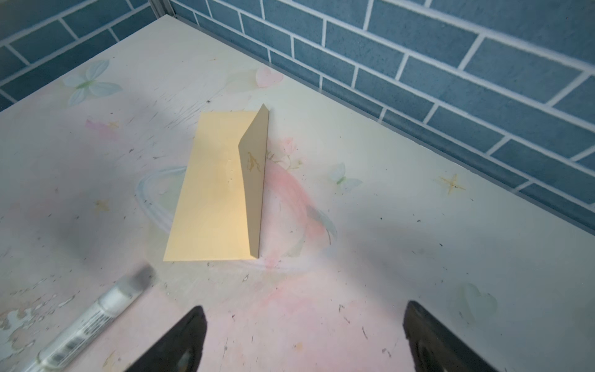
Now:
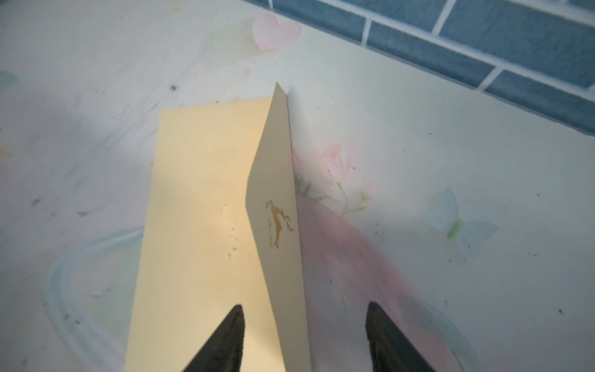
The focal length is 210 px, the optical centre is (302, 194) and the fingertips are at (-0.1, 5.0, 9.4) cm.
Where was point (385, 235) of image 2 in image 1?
[306, 180]
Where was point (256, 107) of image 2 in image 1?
[251, 115]
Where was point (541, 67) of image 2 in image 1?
[400, 109]
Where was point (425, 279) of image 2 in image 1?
[321, 200]
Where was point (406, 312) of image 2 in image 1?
[308, 212]
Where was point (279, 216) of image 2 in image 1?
[254, 161]
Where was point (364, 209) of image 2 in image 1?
[298, 168]
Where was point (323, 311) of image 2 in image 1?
[270, 209]
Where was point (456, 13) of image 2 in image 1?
[359, 78]
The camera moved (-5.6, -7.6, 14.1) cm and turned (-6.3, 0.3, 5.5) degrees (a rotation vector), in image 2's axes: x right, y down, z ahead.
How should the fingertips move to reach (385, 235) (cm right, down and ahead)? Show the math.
Match in image 1: (306, 180)
Lens distortion: small
With the camera's turn undone = (306, 180) rotated by (6.3, -0.3, -5.5) degrees = (302, 156)
Parallax in x = 302 − 385 = -83 px
Pixels from centre = 302 − 302 = 0 px
Depth = (focal length × move right − pixels from centre × move ahead) / parallax = (210 × (-5.6) − 0 × 14.1) / (-83) = (-1176 − 0) / (-83) = -1176 / (-83) = 14.2 cm
Right of the camera ≈ 5.6 cm
Down from the camera ≈ 2.5 cm
From the fingertips = (right, down, depth) − fingertips = (5.6, 2.5, 14.2) − (-0.1, 5.0, 9.4) = (5.7, -2.5, 4.8) cm
If I closed now, would that point be between the fingertips? no
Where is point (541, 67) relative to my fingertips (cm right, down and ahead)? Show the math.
Match in image 1: (400, 109)
Lens distortion: small
With the camera's turn undone = (400, 109) rotated by (6.3, -0.3, -5.5) degrees = (394, 71)
Parallax in x = 394 − 541 = -147 px
Pixels from centre = 394 − 302 = 92 px
Depth = (focal length × move right − pixels from centre × move ahead) / parallax = (210 × (-5.6) − 92 × 14.1) / (-147) = (-1176 − 1297.2) / (-147) = -2473.2 / (-147) = 16.8 cm
Right of the camera ≈ 19.1 cm
Down from the camera ≈ -9.6 cm
From the fingertips = (right, down, depth) − fingertips = (19.1, -9.6, 16.8) − (-0.1, 5.0, 9.4) = (19.2, -14.6, 7.4) cm
If I closed now, would that point be between the fingertips? no
